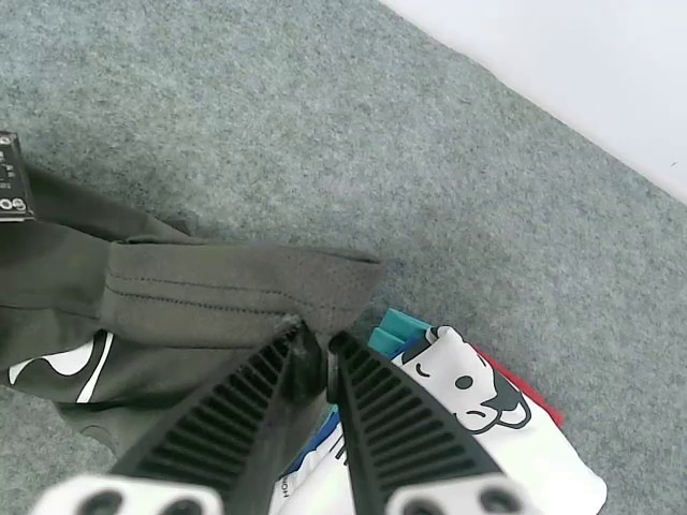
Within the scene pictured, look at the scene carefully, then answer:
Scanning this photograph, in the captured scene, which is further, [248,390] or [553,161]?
[553,161]

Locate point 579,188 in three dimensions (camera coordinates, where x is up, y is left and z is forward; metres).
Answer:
(0.060, -0.221, 0.452)

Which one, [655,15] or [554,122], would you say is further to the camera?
[554,122]

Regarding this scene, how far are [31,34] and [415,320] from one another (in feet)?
1.055

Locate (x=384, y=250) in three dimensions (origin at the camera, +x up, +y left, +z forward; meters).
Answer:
(0.002, -0.034, 0.374)

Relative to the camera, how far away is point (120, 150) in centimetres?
32.6

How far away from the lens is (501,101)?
0.442m

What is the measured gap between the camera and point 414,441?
8.9 centimetres

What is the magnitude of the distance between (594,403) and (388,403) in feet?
1.251

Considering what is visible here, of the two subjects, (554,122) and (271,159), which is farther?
(554,122)

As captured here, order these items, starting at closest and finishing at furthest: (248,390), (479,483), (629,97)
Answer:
(479,483) < (248,390) < (629,97)

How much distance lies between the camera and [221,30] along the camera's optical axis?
0.366 m

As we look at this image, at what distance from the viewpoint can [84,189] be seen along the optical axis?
0.274m

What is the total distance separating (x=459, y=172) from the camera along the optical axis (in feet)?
1.351

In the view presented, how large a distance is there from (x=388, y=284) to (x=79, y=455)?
8.91 inches

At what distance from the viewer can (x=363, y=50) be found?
0.404 metres

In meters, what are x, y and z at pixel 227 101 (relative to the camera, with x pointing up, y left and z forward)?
(0.111, 0.083, 0.357)

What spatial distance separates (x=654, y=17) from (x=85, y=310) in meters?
0.419

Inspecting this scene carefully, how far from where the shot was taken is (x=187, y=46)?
355 mm

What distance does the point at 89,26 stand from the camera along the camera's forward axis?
1.099 ft

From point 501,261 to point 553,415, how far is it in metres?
0.125

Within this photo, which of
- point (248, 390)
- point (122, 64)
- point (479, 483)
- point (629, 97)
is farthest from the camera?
point (629, 97)

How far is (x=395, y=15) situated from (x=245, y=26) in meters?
0.134
